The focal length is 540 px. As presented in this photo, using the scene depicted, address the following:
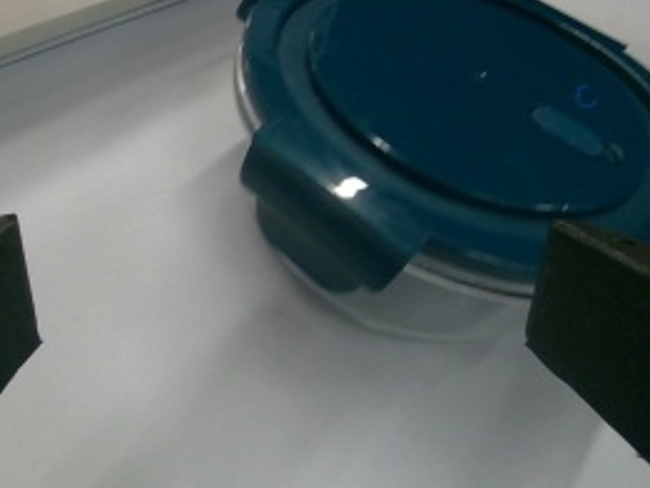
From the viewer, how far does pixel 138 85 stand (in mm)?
238

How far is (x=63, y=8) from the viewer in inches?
9.30

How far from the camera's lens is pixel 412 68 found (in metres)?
0.171

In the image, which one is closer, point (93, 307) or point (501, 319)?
point (93, 307)

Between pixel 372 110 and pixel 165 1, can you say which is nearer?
pixel 372 110

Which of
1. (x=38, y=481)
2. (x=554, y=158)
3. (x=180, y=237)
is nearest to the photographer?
(x=38, y=481)

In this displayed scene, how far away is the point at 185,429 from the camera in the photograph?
0.151 meters

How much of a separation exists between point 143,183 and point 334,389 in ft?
0.349

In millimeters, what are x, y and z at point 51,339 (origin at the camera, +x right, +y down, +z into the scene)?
(-84, 29, 155)

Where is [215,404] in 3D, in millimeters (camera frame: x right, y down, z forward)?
(-33, 48, 158)

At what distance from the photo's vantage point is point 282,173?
0.136 metres

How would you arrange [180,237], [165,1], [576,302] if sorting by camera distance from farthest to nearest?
1. [165,1]
2. [180,237]
3. [576,302]

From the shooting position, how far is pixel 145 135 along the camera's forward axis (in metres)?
0.220

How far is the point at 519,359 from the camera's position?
20.3 cm

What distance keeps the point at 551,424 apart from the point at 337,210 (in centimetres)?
11.4

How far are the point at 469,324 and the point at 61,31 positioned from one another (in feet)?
0.710

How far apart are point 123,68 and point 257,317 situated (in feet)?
0.469

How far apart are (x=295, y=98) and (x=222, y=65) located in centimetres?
13.1

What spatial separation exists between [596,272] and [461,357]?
115 mm

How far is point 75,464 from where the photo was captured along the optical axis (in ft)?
0.446

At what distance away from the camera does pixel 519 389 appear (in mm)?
195

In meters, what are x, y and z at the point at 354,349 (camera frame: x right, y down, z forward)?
(0.009, 0.036, 0.185)

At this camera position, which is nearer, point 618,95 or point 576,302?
point 576,302
